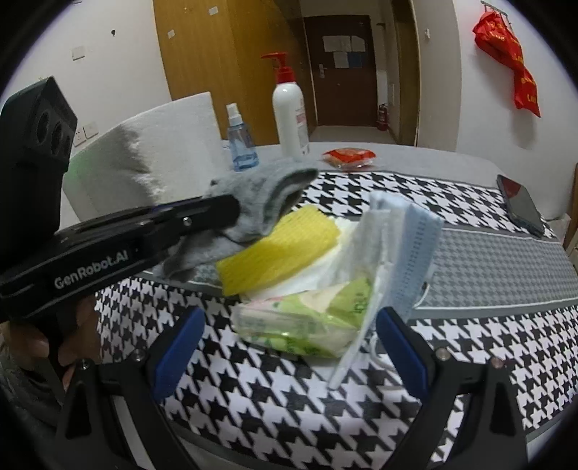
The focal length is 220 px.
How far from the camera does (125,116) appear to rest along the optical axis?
870 millimetres

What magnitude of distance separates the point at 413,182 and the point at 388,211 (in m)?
0.226

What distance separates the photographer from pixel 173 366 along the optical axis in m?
0.071

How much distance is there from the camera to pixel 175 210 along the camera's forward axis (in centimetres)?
10.3

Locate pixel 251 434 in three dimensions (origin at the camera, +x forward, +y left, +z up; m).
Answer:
(0.100, 0.024, -0.118)

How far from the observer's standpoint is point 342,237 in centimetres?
19.6

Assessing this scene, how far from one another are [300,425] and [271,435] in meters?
0.019

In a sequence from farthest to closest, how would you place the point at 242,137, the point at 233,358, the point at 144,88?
the point at 144,88 → the point at 242,137 → the point at 233,358

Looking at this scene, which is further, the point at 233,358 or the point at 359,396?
the point at 233,358

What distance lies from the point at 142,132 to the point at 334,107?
3788 millimetres

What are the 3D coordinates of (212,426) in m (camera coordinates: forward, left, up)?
(0.104, 0.051, -0.120)

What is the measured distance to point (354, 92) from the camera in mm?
2830

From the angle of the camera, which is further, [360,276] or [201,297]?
[201,297]

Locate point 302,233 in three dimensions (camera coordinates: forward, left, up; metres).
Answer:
(0.196, -0.011, 0.011)

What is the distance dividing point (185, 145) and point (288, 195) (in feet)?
0.498

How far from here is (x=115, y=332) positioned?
0.164 meters

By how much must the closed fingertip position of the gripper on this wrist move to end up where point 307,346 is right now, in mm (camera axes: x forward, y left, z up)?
(-9, -9, -22)

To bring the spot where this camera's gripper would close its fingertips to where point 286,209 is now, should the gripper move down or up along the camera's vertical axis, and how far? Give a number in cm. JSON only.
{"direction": "up", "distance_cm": 5.9}

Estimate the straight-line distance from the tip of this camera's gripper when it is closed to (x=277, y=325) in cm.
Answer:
1.5

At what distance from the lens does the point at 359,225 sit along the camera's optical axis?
0.147m

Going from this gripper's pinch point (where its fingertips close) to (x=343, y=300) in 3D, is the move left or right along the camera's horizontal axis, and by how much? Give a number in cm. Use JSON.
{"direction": "right", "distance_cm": 2.7}

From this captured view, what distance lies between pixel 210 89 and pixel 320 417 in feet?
5.274

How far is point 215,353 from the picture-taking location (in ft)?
0.482

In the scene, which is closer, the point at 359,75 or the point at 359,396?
the point at 359,396

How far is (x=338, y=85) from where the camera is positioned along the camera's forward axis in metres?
2.816

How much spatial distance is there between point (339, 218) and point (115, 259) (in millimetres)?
211

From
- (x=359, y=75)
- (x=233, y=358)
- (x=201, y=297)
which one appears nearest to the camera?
(x=233, y=358)
